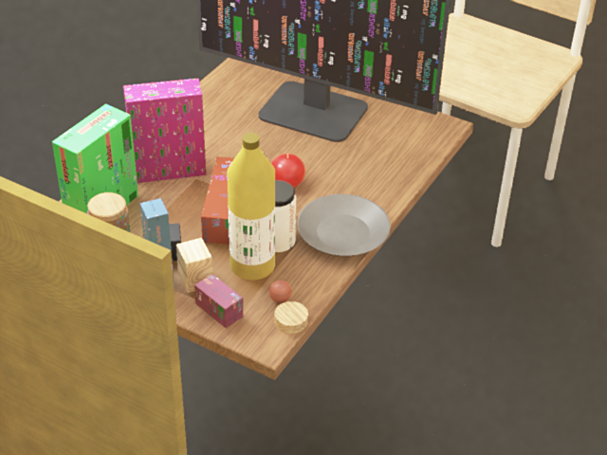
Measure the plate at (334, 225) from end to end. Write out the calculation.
True span ≈ 18.6 cm
Opposite edges: (297, 225), (389, 225)
Span in the image = 389 - 297 = 92 px
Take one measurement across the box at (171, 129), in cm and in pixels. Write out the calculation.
True span ≈ 14.6 cm
Opposite edges: (132, 134), (203, 126)
Span in the image = √((203 - 132)² + (134 - 126)²) = 71 px
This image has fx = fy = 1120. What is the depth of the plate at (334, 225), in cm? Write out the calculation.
Depth = focal length × true span / span in the image = 1120 × 18.6 / 92 = 226.4 cm
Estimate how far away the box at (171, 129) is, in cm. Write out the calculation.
Depth = focal length × true span / span in the image = 1120 × 14.6 / 71 = 230.3 cm
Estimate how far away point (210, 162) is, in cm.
244.5
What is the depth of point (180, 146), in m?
2.35
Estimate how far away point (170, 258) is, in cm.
147.9
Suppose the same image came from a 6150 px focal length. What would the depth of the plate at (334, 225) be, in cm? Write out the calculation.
Depth = focal length × true span / span in the image = 6150 × 18.6 / 92 = 1243.4 cm
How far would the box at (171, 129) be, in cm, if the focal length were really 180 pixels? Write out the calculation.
Depth = focal length × true span / span in the image = 180 × 14.6 / 71 = 37.0 cm
